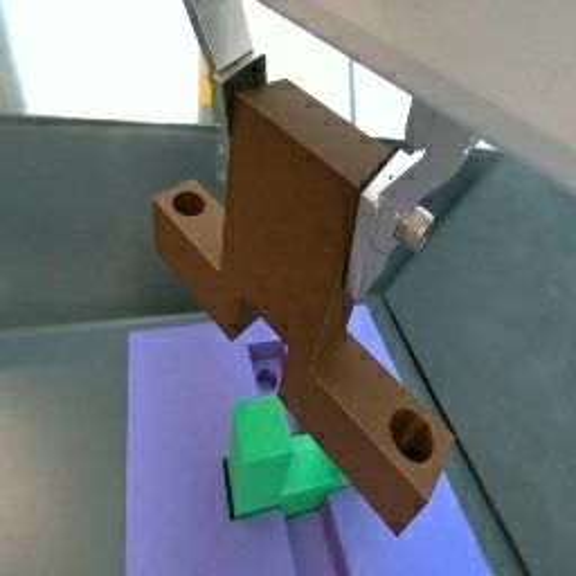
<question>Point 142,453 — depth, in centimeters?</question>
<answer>23.8</answer>
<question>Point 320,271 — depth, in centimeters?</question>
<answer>13.5</answer>
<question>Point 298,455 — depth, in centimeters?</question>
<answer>24.9</answer>
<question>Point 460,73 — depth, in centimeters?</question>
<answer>6.6</answer>
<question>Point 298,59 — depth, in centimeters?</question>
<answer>39.6</answer>
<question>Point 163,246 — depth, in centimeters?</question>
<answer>21.3</answer>
